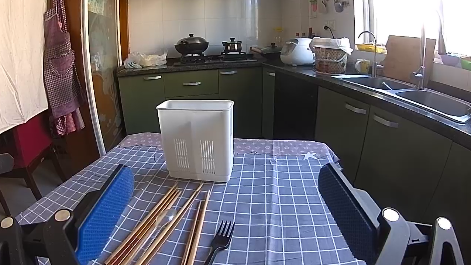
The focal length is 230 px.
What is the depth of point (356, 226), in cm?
6.7
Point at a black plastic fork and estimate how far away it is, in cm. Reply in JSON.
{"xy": [210, 260], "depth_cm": 25.5}
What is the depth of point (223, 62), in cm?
195.6
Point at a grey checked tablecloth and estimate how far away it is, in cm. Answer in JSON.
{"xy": [281, 230], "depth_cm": 30.6}
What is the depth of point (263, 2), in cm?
236.2
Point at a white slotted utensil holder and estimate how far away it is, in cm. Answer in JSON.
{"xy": [196, 140], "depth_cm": 42.3}
